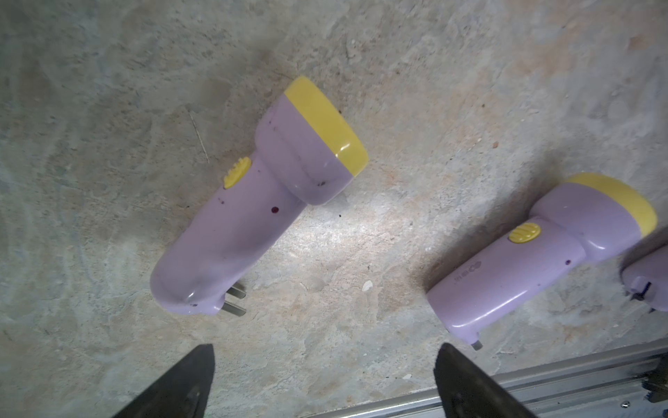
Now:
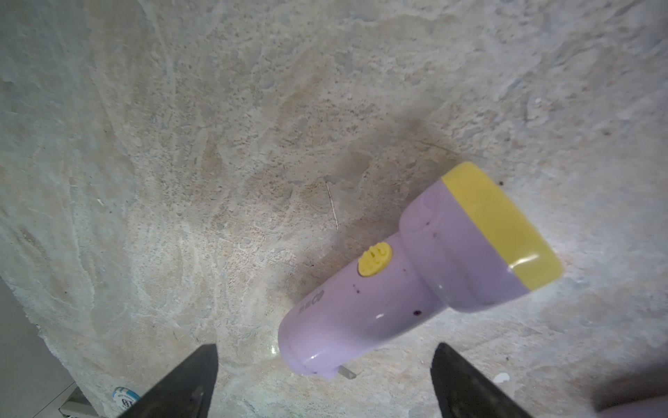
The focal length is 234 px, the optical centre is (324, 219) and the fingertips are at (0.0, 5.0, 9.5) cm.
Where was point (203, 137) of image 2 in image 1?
[15, 50]
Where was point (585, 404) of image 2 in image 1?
[420, 291]
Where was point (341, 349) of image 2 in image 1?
[214, 265]
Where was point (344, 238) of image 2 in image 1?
[217, 172]
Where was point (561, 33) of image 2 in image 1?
out of view
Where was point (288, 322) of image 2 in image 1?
[160, 260]
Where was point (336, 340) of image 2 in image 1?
[210, 260]
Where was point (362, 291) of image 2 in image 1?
[226, 202]
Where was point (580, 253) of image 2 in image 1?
[398, 168]
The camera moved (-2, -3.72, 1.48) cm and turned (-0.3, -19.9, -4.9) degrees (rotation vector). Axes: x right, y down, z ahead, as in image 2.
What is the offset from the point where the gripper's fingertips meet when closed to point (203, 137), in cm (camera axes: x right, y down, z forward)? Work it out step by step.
Match in image 1: (15, 50)
Lens distortion: small
With the camera's turn undone = (15, 50) rotated by (0.3, 19.9, 4.9) degrees = (182, 79)
Disparity in y = 79 − 137 = -58 px
Pixels from centre = 79 − 219 = -140 px
Depth = (focal length × move down − pixels from centre × move ahead) ÷ disparity = (234 × (-3.72) − (-140) × 1.48) ÷ (-58) = (-870.48 − (-207.2)) ÷ (-58) = -663.28 ÷ (-58) = 11.4 cm
Right of the camera ≈ -5.9 cm
Down from the camera ≈ -3.8 cm
From the fingertips = (right, down, depth) − fingertips = (-5.9, -3.8, 11.4) − (0.0, 5.0, 9.5) = (-5.9, -8.8, 1.9) cm
Between the fingers? no
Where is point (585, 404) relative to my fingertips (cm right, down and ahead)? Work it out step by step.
Match in image 1: (420, 291)
Lens distortion: small
With the camera's turn undone = (420, 291) rotated by (0.3, 19.9, 4.9) degrees = (527, 321)
Disparity in y = 321 − 404 = -83 px
Pixels from centre = 321 − 219 = 102 px
Depth = (focal length × move down − pixels from centre × move ahead) ÷ disparity = (234 × (-3.72) − 102 × 1.48) ÷ (-83) = (-870.48 − 150.96) ÷ (-83) = -1021.44 ÷ (-83) = 12.3 cm
Right of the camera ≈ 13.8 cm
Down from the camera ≈ 9.1 cm
From the fingertips = (right, down, depth) − fingertips = (13.8, 9.1, 12.3) − (0.0, 5.0, 9.5) = (13.8, 4.1, 2.8) cm
Between the fingers? no
